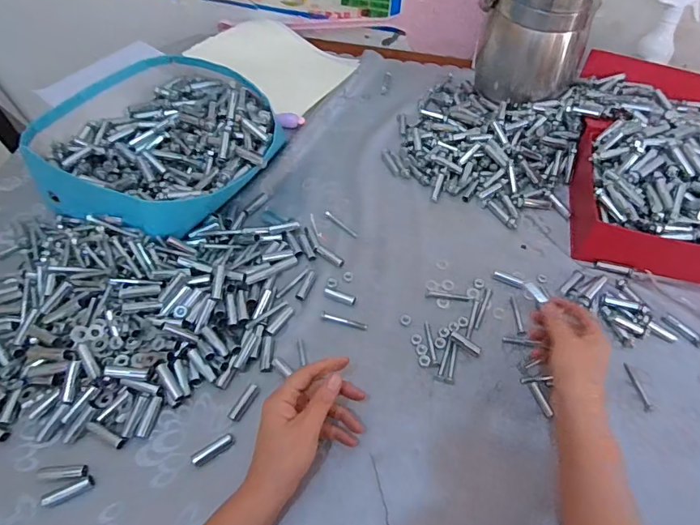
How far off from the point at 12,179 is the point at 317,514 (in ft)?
2.088

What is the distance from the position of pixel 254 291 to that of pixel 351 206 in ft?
0.615

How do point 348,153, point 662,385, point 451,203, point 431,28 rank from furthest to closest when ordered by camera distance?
1. point 431,28
2. point 348,153
3. point 451,203
4. point 662,385

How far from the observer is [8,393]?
0.485 metres

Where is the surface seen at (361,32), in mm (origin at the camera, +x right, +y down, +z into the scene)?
(27, -453, 900)

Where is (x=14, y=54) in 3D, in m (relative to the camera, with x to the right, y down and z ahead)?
(-0.774, -0.484, 1.145)

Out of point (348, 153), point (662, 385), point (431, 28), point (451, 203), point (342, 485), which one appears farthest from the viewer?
point (431, 28)

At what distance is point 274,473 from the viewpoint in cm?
38.2

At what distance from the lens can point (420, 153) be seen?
0.686 m

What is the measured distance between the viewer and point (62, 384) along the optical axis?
48.0 cm

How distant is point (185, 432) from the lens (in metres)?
0.470

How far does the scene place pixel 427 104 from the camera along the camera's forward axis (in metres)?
0.775

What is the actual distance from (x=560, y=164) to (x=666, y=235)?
0.671 ft

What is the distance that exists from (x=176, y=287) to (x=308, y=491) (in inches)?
10.13

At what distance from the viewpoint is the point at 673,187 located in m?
0.520

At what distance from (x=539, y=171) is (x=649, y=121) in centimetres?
15.9

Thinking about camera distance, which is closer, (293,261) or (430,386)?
(430,386)

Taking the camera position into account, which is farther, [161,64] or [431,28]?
[431,28]

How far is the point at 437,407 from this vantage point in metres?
0.473

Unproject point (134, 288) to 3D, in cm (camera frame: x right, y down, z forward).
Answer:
(-23.2, 2.8, 52.3)

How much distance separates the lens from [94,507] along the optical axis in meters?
0.432

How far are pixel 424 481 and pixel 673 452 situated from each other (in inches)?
10.41

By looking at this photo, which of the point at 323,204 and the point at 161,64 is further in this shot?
the point at 161,64
